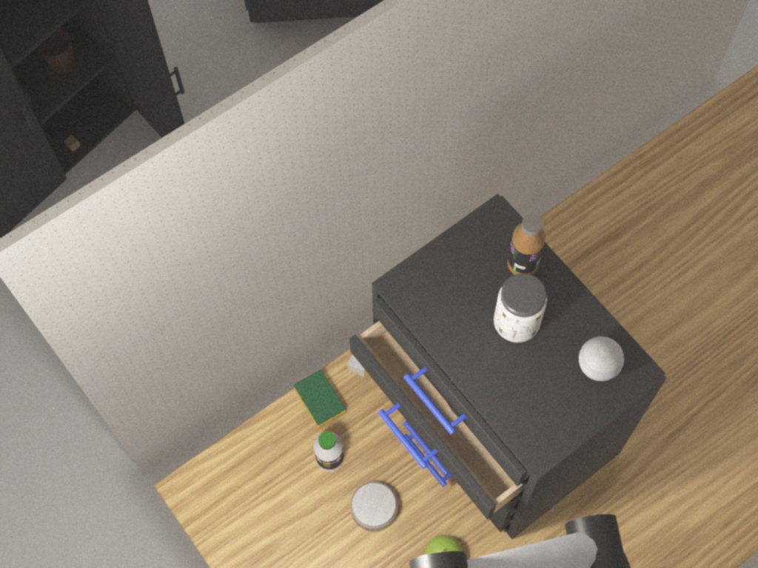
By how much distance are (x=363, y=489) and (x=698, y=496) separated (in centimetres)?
60.7

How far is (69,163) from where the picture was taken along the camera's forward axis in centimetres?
333.9

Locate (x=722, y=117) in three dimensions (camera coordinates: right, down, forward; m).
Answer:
(0.710, -0.343, 2.550)

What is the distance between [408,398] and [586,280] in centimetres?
58.6

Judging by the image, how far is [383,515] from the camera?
2.19m

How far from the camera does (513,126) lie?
2.76 metres

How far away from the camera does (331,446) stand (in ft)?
7.07

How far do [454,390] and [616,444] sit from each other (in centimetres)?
39.9

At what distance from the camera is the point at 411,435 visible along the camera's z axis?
215.2 centimetres

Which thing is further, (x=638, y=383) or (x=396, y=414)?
(x=396, y=414)

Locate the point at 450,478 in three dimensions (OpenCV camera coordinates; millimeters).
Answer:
(130, 355, 2254)

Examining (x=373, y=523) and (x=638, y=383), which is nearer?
(x=638, y=383)

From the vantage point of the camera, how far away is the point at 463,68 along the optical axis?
236.8cm

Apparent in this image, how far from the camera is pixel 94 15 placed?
3.04 m

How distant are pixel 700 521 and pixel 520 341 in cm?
59.1

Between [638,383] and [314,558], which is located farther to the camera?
[314,558]

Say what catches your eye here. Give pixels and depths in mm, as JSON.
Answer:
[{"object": "jar", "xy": [520, 308], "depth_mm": 1804}, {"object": "ball", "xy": [601, 359], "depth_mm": 1823}]

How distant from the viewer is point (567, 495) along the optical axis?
2.24 m
